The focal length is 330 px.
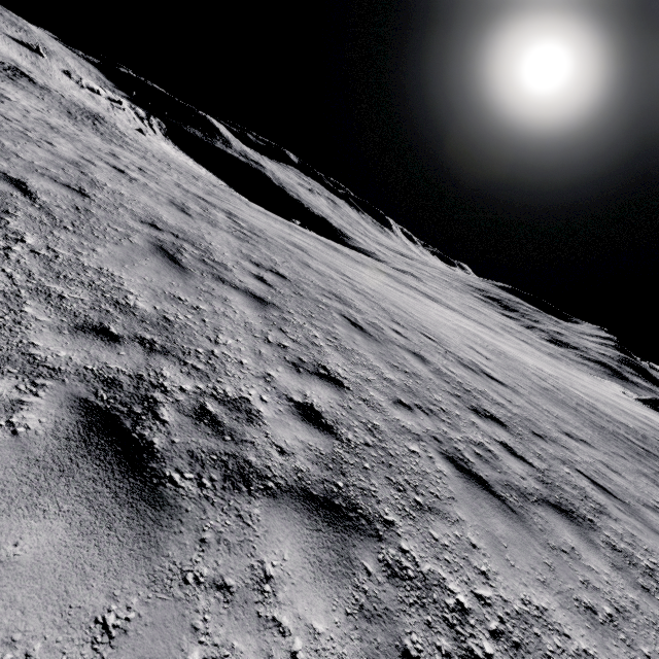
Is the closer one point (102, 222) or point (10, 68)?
point (102, 222)

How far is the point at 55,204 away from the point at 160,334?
135 inches

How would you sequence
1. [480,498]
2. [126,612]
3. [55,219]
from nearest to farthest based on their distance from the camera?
[126,612] < [480,498] < [55,219]

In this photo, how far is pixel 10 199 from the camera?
4586 millimetres

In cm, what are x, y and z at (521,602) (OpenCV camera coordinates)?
(170, 242, 292)

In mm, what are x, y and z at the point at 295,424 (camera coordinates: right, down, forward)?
(-367, 1012, 3502)

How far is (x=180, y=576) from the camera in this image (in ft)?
6.09

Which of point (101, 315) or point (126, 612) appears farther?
point (101, 315)

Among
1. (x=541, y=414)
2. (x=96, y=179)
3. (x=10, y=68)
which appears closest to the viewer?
(x=96, y=179)

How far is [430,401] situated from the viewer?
19.5ft

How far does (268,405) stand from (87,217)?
4524 millimetres

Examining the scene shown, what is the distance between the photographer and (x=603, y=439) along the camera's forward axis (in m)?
10.2

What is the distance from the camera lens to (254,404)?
136 inches

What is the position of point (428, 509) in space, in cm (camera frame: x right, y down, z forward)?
(102, 185, 339)

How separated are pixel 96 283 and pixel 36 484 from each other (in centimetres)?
270

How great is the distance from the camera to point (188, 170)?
2018 inches

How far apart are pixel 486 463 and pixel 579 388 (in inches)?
765

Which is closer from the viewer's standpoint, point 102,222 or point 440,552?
point 440,552

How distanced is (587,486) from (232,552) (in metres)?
6.84

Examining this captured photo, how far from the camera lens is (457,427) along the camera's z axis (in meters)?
5.51

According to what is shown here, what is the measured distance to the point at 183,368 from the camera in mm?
3391

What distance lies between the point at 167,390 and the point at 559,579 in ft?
14.5

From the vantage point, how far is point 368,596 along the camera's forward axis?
2291mm
